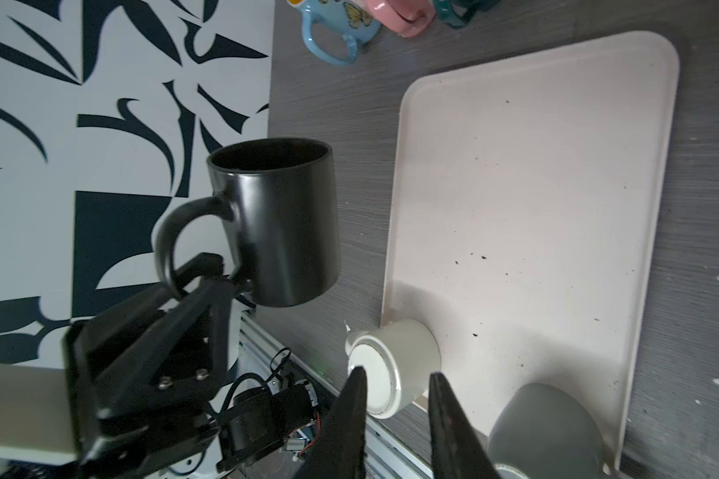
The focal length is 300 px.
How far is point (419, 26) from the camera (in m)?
0.366
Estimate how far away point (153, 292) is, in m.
0.177
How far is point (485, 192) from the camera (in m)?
0.326
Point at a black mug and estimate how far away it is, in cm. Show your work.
Location: (287, 225)
Endpoints: (240, 143), (249, 297)
Span in the image = √((249 − 240)² + (297 − 143)²) = 154 px
True span ≈ 10.2 cm
Distance = focal length × true span ÷ span in the image = 300 × 10.2 ÷ 154 = 19.9 cm
